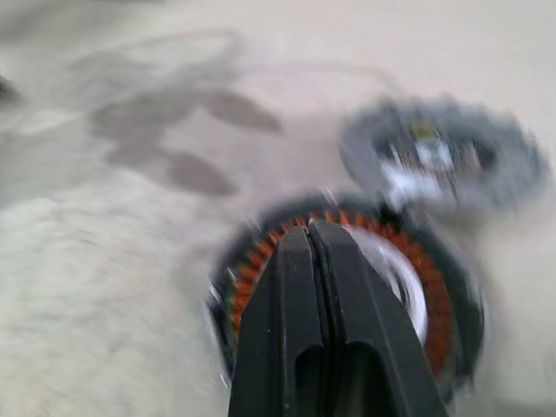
Along the camera's viewing axis, the spot at (239, 155) is 22 cm out.
Of the spot at (419, 134) and the spot at (142, 73), nearest the camera position is the spot at (419, 134).
The scene depth at the spot at (51, 375) is 14 cm.
The spot at (228, 261) has a depth from the camera of 14 cm.
The distance from the spot at (51, 375) to the spot at (142, 73) is 24 cm.
The spot at (254, 327) is at a depth of 6 cm.
